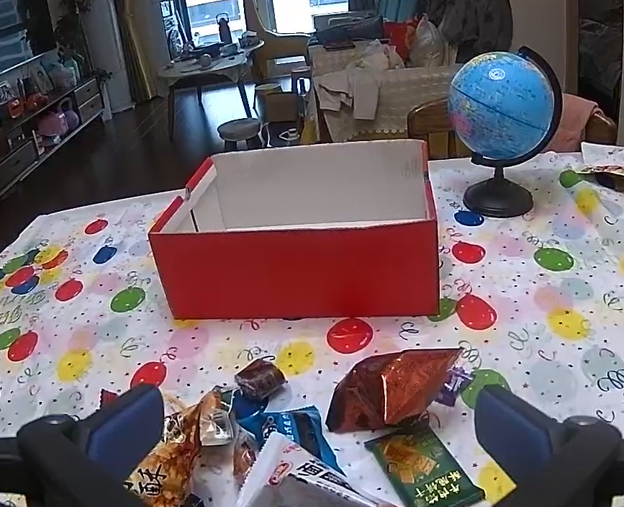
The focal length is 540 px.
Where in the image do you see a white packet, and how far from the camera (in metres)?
[326, 487], 0.295 metres

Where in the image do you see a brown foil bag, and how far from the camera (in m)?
(394,388), 0.368 m

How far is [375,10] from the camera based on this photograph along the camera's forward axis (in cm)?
451.9

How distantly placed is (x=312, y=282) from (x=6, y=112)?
3.617 metres

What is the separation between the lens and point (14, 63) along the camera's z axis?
3.525m

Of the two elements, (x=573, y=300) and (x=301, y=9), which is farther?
(x=301, y=9)

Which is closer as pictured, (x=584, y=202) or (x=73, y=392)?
(x=73, y=392)

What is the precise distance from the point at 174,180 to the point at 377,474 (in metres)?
2.895

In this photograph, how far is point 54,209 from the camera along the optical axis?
2950 millimetres

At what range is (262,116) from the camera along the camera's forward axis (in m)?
3.642

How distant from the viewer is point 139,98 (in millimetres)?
4958

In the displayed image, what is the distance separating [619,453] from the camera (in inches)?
3.02

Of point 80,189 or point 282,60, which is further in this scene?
point 282,60

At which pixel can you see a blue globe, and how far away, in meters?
[502,113], 0.596 meters

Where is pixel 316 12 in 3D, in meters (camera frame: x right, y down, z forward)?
(0.033, -2.349, 4.876)

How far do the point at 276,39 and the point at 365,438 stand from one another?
475.4 cm

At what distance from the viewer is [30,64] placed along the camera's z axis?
375.7 centimetres

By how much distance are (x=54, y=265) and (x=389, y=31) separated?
2.547 metres

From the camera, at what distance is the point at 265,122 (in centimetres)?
348.9

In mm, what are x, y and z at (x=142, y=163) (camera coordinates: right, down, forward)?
(-1127, -599, 3428)

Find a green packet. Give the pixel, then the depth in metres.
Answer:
(423, 472), 0.354 metres
